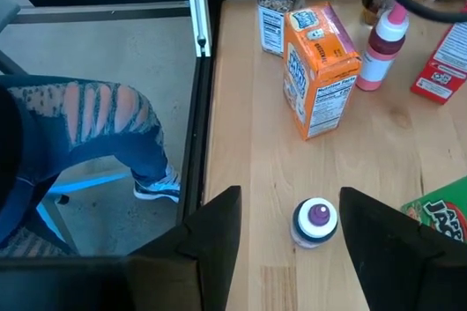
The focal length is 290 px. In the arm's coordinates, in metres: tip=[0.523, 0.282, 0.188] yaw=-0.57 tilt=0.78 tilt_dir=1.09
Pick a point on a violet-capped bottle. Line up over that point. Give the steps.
Violet-capped bottle: pixel (316, 218)
Spot straight below the gripper: (293, 245)
Error right in the picture: about 0.016 m
Error up in the picture: about 0.010 m
Picture right, in the arm's axes = (cos(yaw), sin(yaw)) = (cos(-0.57), sin(-0.57)) = (0.842, -0.540)
Picture up, in the arm's axes = (-sin(yaw), cos(yaw)) = (0.540, 0.842)
Move = error right * picture right + error up * picture up = 0.016 * (0.842, -0.540) + 0.010 * (0.540, 0.842) = (0.019, 0.000) m
Goal = tip + move = (0.523, 0.282) + (0.019, 0.000) = (0.542, 0.282) m
Length of the move = sqrt(0.019^2 + 0.000^2) = 0.019 m
Lined up before moving (within 0.02 m)? 0.019 < 0.02, so yes
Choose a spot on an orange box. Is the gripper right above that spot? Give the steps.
Orange box: pixel (319, 69)
Spot straight below the gripper: (293, 245)
Error right in the picture: about 0.023 m
Error up in the picture: about 0.118 m
Picture right, in the arm's axes = (cos(yaw), sin(yaw)) = (cos(-0.57), sin(-0.57)) = (0.842, -0.540)
Picture up, in the arm's axes = (-sin(yaw), cos(yaw)) = (0.540, 0.842)
Move = error right * picture right + error up * picture up = 0.023 * (0.842, -0.540) + 0.118 * (0.540, 0.842) = (0.083, 0.087) m
Goal = tip + move = (0.523, 0.282) + (0.083, 0.087) = (0.606, 0.369) m
Length of the move = sqrt(0.083^2 + 0.087^2) = 0.120 m
Lined up (within 0.02 m)? 0.120 >= 0.02, so no
